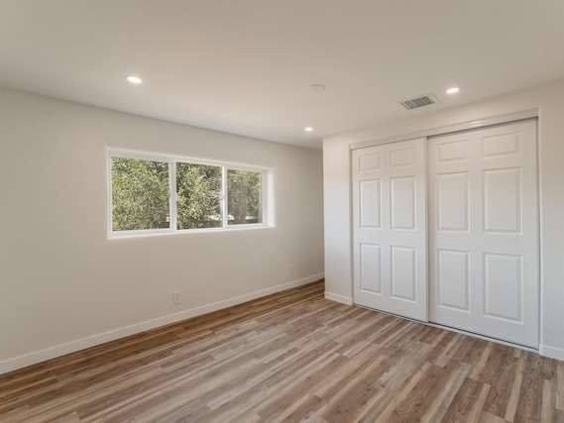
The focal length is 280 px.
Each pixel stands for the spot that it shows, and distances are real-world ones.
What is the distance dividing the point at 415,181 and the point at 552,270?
4.74 ft

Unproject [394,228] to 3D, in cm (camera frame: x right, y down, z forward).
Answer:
(139, 21, 337)

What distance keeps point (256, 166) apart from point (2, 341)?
3.21 m

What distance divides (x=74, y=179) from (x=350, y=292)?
344 centimetres

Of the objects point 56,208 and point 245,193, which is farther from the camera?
point 245,193

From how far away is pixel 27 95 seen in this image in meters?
2.55

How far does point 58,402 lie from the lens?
2.03 meters

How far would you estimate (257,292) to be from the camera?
418cm

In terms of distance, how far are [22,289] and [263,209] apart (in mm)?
2879

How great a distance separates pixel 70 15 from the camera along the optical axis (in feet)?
5.15

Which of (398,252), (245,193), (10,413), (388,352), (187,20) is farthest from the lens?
(245,193)

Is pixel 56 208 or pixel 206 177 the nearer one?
pixel 56 208

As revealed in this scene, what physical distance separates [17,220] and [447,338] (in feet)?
13.6

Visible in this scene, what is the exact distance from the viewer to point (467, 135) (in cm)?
282

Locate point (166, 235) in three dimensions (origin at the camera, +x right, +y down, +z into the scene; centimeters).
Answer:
(-135, 28, 333)

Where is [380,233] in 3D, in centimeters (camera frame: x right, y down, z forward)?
(126, 28, 351)

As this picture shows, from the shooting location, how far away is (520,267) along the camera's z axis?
2504 millimetres

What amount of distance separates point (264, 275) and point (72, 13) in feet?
11.6

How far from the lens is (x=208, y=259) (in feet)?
12.1

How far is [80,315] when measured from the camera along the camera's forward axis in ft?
9.10

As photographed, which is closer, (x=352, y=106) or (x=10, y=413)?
(x=10, y=413)

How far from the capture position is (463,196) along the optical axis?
285 centimetres

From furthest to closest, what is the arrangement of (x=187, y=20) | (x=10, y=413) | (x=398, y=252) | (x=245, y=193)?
(x=245, y=193), (x=398, y=252), (x=10, y=413), (x=187, y=20)
